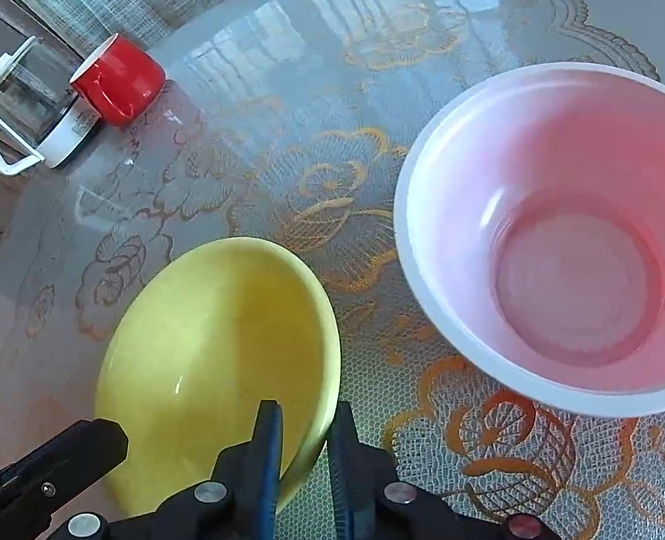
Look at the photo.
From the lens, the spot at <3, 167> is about 15.7 in away.
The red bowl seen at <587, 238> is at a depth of 5.4 in.
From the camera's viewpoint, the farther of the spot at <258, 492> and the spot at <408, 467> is the spot at <408, 467>.
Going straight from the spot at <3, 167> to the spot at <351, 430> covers 21.9 in.
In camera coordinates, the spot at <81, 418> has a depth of 8.5 in.
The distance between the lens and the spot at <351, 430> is 4.0 in.
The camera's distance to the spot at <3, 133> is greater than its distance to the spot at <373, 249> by 8.2 in.
